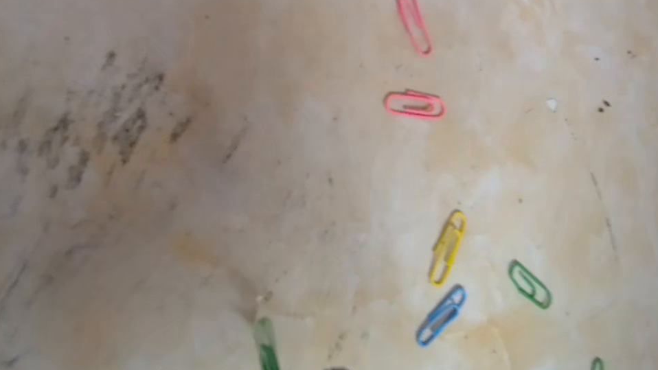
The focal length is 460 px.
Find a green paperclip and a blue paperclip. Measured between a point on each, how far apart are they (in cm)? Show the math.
Green paperclip: at (266, 341), depth ≈ 14.2 cm
Blue paperclip: at (444, 313), depth ≈ 17.4 cm
Difference in the image plane ≈ 6.5 cm
Depth difference = 17.4 − 14.2 = 3.2 cm
Distance = √(difference in the image plane² + depth difference²) = √(6.5² + 3.2²) = 7.2 cm
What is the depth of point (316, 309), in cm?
15.0
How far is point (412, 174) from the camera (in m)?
0.170
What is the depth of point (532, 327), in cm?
19.6
